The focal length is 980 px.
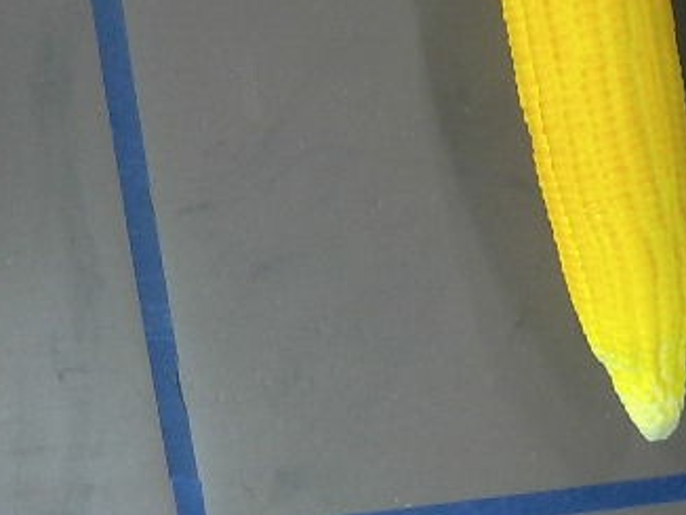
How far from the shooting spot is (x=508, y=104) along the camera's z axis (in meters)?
0.33

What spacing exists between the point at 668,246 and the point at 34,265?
0.21 m

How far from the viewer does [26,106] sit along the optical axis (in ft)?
1.12

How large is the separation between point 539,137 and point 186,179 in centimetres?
12.1

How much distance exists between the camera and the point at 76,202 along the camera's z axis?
1.123 feet

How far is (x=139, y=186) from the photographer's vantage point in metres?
0.34

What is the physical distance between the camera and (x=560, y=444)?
337mm

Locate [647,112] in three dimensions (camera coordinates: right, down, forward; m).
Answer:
(0.088, -0.043, 0.279)

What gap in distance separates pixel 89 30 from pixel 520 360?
18.2cm

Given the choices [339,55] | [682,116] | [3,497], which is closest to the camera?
[682,116]

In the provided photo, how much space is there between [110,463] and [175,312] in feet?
0.19

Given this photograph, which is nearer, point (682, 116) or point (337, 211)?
point (682, 116)

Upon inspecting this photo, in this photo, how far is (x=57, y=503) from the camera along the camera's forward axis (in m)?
0.35

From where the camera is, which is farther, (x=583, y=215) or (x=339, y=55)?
(x=339, y=55)

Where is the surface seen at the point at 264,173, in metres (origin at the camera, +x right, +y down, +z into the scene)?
(-0.026, -0.028, 0.335)

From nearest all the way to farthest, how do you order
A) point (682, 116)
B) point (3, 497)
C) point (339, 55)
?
point (682, 116) < point (339, 55) < point (3, 497)

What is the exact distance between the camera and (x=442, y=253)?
333mm

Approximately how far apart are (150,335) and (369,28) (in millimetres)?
128

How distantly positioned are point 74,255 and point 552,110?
0.554 feet

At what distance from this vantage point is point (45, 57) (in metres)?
0.34

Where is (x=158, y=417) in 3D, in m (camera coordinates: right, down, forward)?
(-0.064, 0.056, 0.348)

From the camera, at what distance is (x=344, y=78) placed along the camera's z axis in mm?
329

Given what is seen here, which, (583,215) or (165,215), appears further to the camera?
(165,215)
